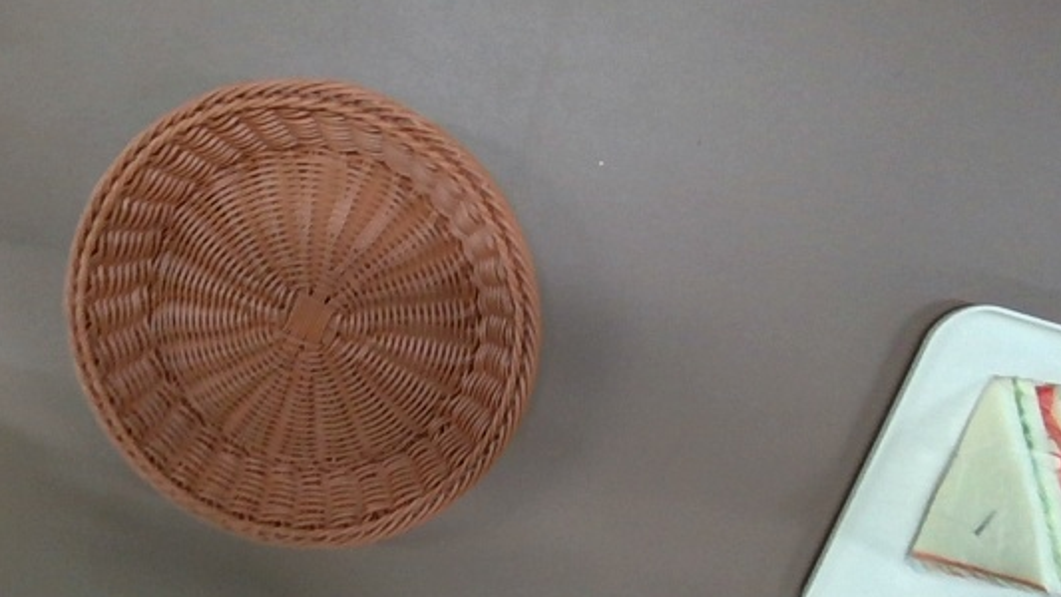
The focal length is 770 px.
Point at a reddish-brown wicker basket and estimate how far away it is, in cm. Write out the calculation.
Location: (303, 307)
Edges: (68, 312), (538, 312)
Apparent span = 538 - 68 = 470 px
Actual span ≈ 28.8 cm
Distance from the camera = focal length · actual span / apparent span = 770 · 28.8 / 470 = 47.2 cm
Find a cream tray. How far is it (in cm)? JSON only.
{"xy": [904, 582], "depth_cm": 56.3}
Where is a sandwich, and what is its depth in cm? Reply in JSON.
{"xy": [984, 514], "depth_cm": 49.5}
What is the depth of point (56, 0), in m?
0.477
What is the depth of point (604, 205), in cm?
49.8
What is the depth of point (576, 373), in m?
0.531
